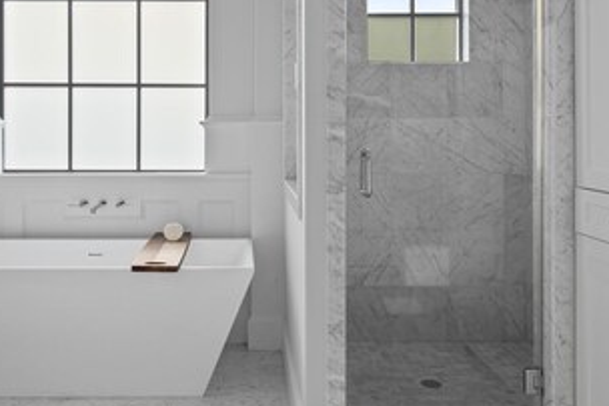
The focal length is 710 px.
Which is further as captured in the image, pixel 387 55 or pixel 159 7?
pixel 159 7

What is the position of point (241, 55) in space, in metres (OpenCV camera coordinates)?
(-0.33, -0.77, 3.62)

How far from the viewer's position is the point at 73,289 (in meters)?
2.86

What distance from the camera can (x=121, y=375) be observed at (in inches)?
118

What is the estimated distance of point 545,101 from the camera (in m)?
2.44

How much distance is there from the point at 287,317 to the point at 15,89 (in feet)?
6.24

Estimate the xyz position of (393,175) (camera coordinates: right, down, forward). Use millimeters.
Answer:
(325, -110, 2688)

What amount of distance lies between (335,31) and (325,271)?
0.80 metres

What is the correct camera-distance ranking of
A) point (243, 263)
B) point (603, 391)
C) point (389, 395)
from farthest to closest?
point (243, 263)
point (389, 395)
point (603, 391)

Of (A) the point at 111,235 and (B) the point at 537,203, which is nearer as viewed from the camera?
(B) the point at 537,203

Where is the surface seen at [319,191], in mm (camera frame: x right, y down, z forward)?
(45, -44, 2373)

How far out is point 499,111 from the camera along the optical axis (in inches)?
103

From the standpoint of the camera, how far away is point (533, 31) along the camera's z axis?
8.10ft

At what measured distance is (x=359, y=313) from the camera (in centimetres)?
269

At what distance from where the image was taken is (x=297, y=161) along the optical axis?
9.66ft

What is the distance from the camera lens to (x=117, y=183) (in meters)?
3.61

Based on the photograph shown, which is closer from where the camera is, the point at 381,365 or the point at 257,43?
the point at 381,365

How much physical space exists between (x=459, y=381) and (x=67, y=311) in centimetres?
155

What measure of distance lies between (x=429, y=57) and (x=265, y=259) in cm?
150

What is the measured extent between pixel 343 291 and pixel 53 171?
2.09 meters

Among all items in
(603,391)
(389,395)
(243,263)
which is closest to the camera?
(603,391)

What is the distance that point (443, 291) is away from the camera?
9.26 feet

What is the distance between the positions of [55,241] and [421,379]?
1.90 meters
